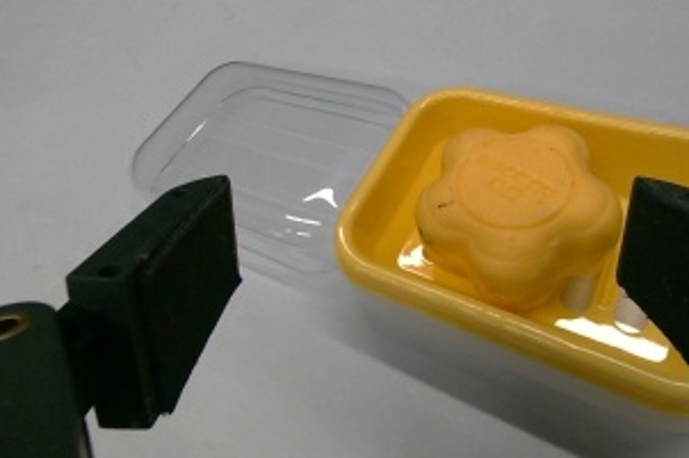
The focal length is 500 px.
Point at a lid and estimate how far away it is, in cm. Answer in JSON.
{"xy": [286, 131], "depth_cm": 26.6}
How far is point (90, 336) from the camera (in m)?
0.065
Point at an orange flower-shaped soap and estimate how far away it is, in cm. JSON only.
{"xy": [519, 213], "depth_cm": 15.0}
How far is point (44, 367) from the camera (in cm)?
5.4
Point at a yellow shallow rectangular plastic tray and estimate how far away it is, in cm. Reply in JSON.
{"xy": [626, 361], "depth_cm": 12.8}
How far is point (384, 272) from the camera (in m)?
0.159
